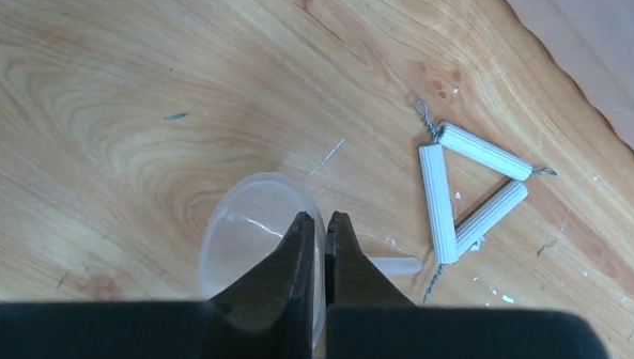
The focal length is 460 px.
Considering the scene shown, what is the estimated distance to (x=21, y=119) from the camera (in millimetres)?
167

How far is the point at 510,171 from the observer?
219mm

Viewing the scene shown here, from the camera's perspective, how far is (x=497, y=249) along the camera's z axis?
0.779 ft

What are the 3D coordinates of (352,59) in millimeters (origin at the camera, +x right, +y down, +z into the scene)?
(15, -52, 196)

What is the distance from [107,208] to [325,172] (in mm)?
88

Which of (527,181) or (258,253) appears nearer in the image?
(258,253)

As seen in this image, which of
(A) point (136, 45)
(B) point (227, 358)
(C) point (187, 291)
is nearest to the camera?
(B) point (227, 358)

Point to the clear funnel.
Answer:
(247, 221)

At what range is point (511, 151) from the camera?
0.228 m

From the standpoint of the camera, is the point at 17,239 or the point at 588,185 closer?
the point at 17,239

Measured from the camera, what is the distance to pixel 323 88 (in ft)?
0.639

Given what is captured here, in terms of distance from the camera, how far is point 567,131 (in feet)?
0.771

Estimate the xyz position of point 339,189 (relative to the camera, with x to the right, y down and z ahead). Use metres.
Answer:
(0.010, 0.004, 0.206)

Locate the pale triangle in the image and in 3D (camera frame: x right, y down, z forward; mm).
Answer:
(465, 193), at (74, 7, 225)

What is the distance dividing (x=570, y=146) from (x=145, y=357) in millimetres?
254

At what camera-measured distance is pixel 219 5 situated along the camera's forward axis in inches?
6.97

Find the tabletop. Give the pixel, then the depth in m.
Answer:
[53,69], 0.167 m

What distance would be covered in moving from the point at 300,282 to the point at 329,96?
119 mm

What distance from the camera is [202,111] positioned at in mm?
184

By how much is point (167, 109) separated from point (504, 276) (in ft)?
0.614
